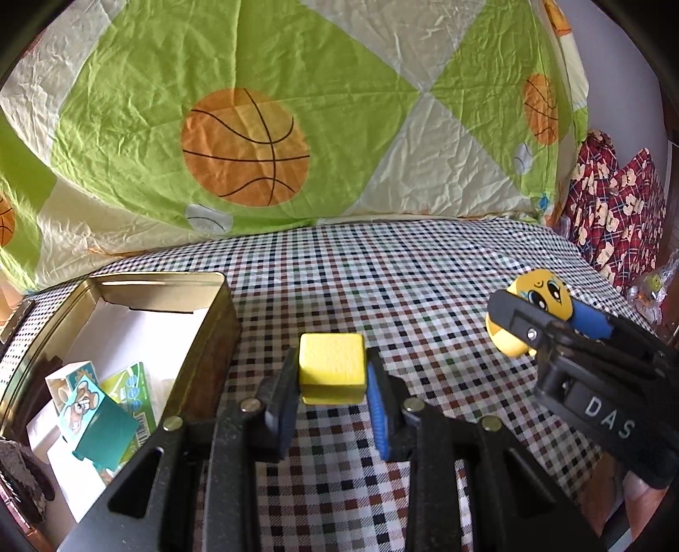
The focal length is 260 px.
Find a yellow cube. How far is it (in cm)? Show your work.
Location: (333, 374)
Edge pixels: (299, 369), (366, 369)
Size in the image = 366 - 299 = 67 px
Physical size: about 2.7 cm
Distance from the camera = focal length * physical size / size in the image = 260 * 2.7 / 67 = 10.5 cm
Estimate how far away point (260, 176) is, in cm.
28.4
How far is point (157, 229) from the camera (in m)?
0.304
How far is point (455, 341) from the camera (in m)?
0.196
